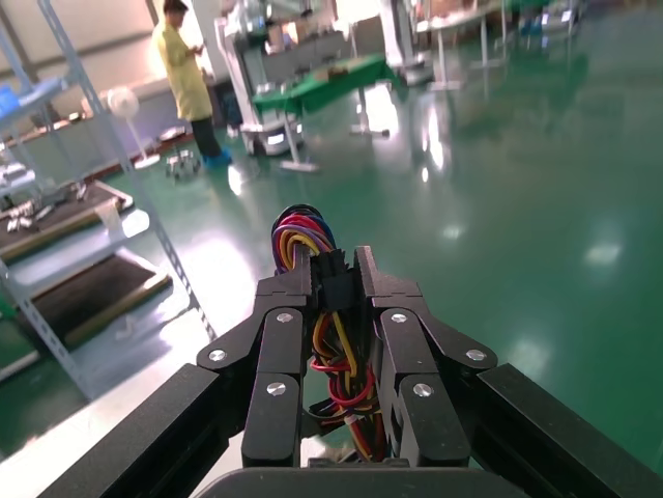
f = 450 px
Relative to the camera, pixel (318, 202) sits at a depth of three hundred forty-seven centimetres.
Between pixel (41, 296) and pixel (627, 406), the one more in the foreground is pixel (627, 406).
Pixel (480, 284) and pixel (41, 296) are two hundred one centimetres apart.
The camera is separated from pixel (156, 327) by one hundred sixty-eight centimetres.
The distance of pixel (318, 202) from pixel (255, 267) is about ninety-one centimetres.
